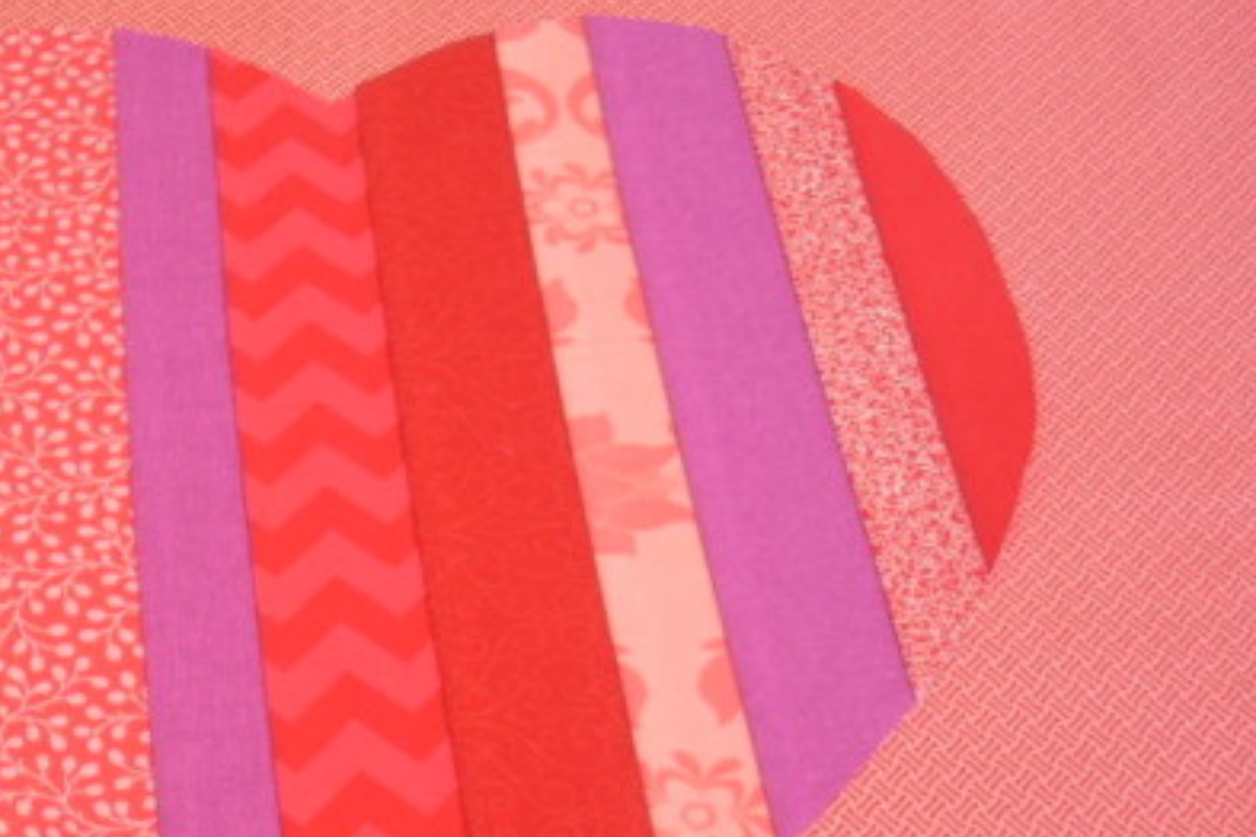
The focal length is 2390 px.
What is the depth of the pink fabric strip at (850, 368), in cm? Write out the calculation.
Edge pixels: (756, 52), (943, 664)
True span ≈ 15.5 cm
Span in the image = √((943 - 756)² + (664 - 52)²) = 640 px
Distance = focal length × true span / span in the image = 2390 × 15.5 / 640 = 57.9 cm
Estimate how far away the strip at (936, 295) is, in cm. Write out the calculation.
Edge pixels: (843, 82), (996, 561)
True span ≈ 12.3 cm
Span in the image = √((996 - 843)² + (561 - 82)²) = 503 px
Distance = focal length × true span / span in the image = 2390 × 12.3 / 503 = 58.4 cm
